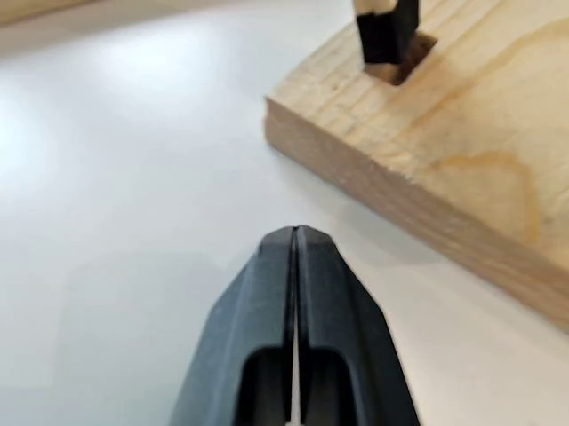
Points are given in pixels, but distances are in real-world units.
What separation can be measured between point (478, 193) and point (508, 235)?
1.5 cm

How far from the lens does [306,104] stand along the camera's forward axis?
0.100 meters

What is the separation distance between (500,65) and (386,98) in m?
0.049

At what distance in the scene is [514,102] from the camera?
0.317ft

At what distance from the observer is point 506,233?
8.2 centimetres

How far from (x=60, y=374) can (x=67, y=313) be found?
17mm

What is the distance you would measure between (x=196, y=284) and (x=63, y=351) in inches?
1.66

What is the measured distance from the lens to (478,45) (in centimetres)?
10.7

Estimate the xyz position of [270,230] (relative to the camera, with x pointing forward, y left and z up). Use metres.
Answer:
(0.102, 0.007, -0.002)

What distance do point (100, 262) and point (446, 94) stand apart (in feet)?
0.448

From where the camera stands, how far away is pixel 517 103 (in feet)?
0.316

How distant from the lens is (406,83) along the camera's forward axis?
0.333ft

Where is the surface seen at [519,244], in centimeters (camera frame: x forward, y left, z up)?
(8.1, -7.0, -0.6)

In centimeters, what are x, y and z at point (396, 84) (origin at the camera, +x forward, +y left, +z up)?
(10.2, -4.0, 5.3)

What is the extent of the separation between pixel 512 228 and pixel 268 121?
9.3cm

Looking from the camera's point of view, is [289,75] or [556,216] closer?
[556,216]

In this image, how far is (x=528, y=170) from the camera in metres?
0.087

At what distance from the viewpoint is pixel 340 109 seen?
99mm

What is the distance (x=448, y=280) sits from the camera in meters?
0.097

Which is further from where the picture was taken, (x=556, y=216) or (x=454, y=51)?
(x=454, y=51)
